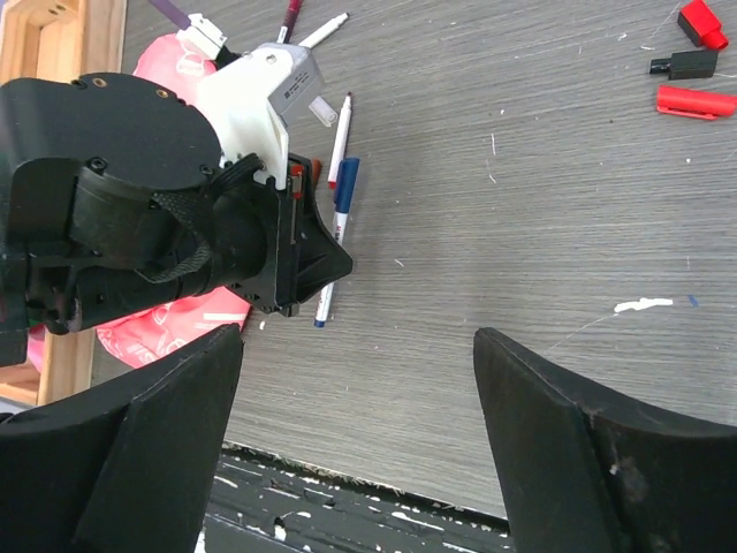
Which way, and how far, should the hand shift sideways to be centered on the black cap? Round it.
Right 20 cm.
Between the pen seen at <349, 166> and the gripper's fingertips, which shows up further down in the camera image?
The gripper's fingertips.
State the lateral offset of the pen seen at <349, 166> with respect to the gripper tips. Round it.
Left 1 cm.
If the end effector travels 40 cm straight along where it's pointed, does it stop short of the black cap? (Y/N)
N.
